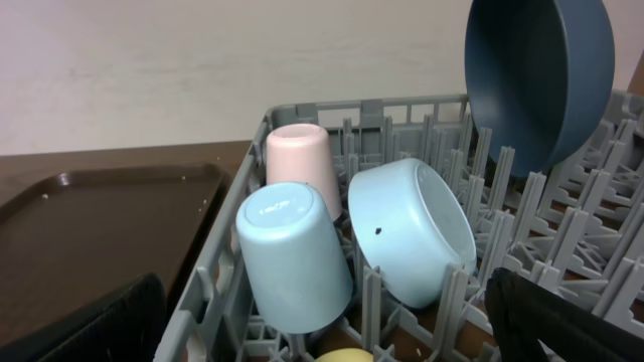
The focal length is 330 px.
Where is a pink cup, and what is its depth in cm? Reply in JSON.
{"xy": [298, 147], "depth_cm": 27.7}
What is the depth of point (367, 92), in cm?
57.6
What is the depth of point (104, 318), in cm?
7.2
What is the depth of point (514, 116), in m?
0.373
